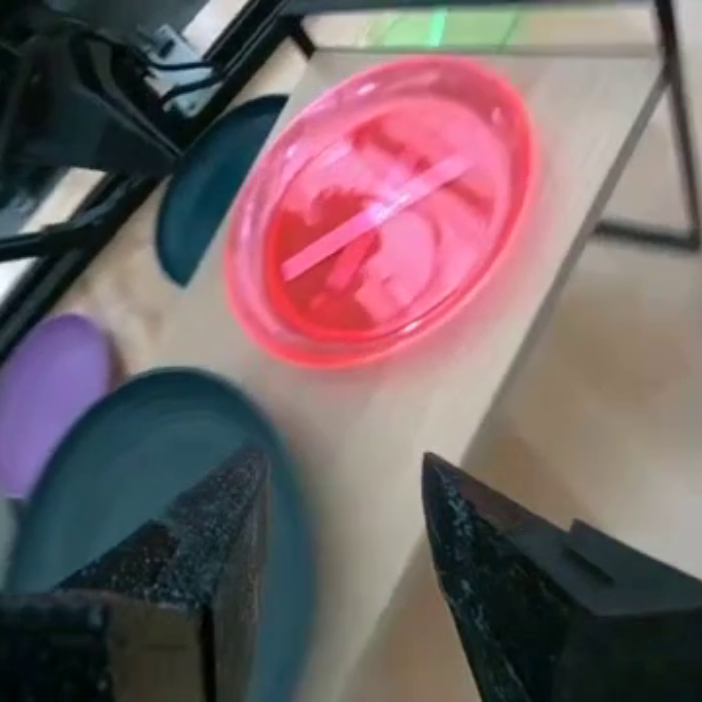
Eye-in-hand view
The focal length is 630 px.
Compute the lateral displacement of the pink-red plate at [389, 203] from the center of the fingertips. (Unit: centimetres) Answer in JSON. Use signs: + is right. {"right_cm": 4.3}
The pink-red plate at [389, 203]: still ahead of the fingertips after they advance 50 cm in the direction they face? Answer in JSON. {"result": false}
